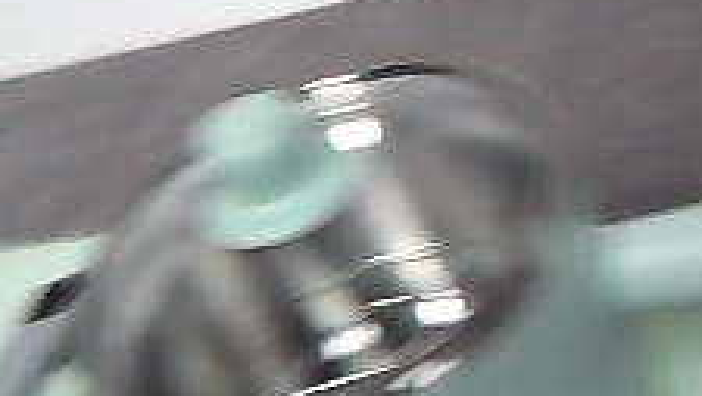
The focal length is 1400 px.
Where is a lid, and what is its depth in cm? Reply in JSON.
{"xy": [347, 229], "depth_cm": 40.3}
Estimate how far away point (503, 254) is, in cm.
36.6
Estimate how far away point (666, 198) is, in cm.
59.0
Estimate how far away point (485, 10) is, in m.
0.790
